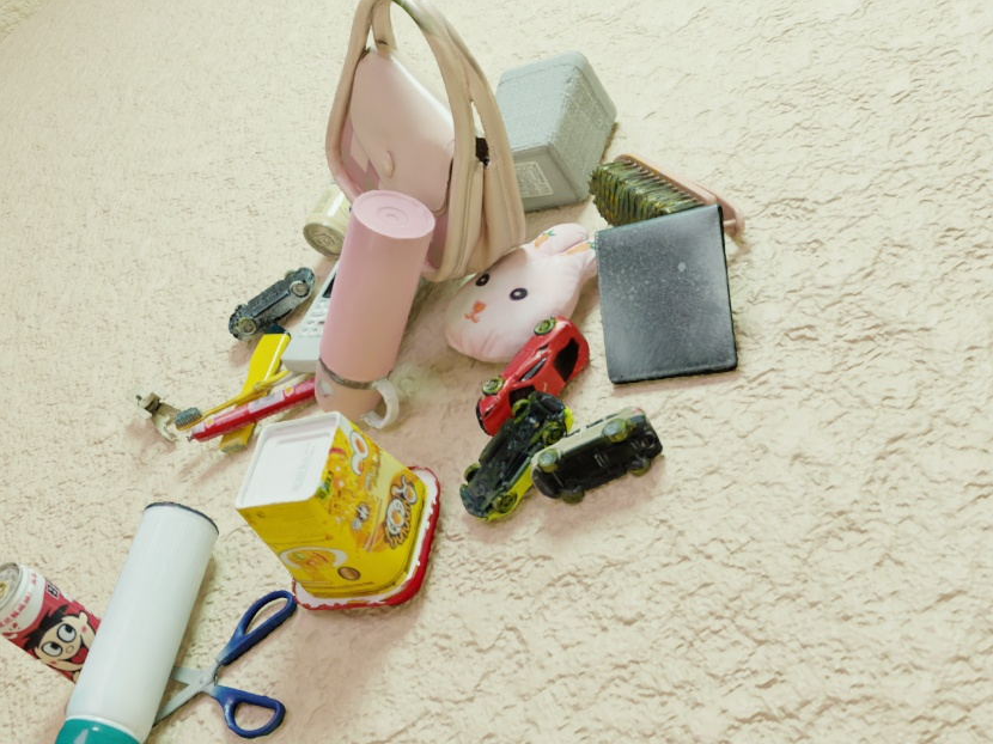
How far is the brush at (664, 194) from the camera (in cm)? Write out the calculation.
Edge pixels: (593, 201), (743, 215)
Real size parallel to the image plane ≈ 12.1 cm
Size in the image = √((743 - 593)² + (215 - 201)²) = 151 px
Focal length ≈ 1100 px
Distance from the camera = focal length × real size / size in the image = 1100 × 12.1 / 151 = 88.1 cm
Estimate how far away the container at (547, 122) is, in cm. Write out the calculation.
Edge pixels: (544, 59), (580, 202)
Real size parallel to the image plane ≈ 13.5 cm
Size in the image = √((580 - 544)² + (202 - 59)²) = 147 px
Distance from the camera = focal length × real size / size in the image = 1100 × 13.5 / 147 = 101.0 cm
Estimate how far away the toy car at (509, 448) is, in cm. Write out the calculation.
Edge pixels: (558, 398), (470, 514)
Real size parallel to the image plane ≈ 10.6 cm
Size in the image = √((558 - 470)² + (514 - 398)²) = 146 px
Distance from the camera = focal length × real size / size in the image = 1100 × 10.6 / 146 = 79.9 cm
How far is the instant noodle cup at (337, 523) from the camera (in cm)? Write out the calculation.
Edge pixels: (234, 503), (440, 502)
Real size parallel to the image plane ≈ 15.0 cm
Size in the image = √((440 - 234)² + (503 - 502)²) = 206 px
Distance from the camera = focal length × real size / size in the image = 1100 × 15.0 / 206 = 80.1 cm
